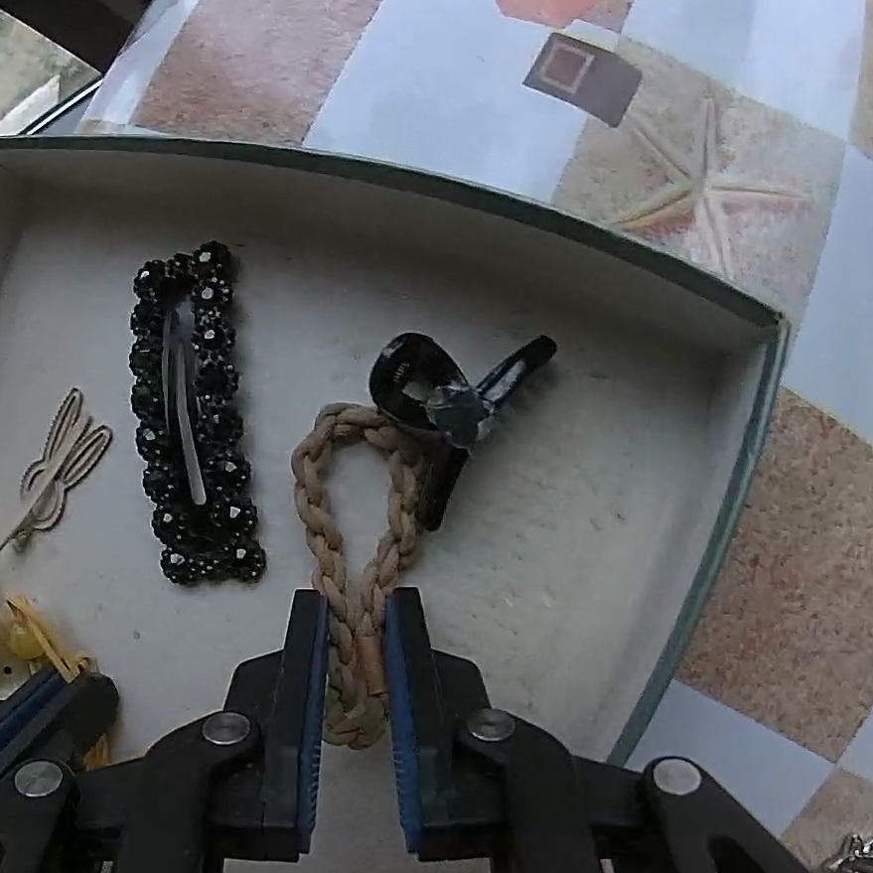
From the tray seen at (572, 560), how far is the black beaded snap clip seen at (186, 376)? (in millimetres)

It's about 95 mm.

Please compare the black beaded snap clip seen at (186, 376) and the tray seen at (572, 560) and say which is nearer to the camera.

The tray, it seems.

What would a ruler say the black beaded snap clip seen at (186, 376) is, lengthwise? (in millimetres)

Best guess, 80 mm.

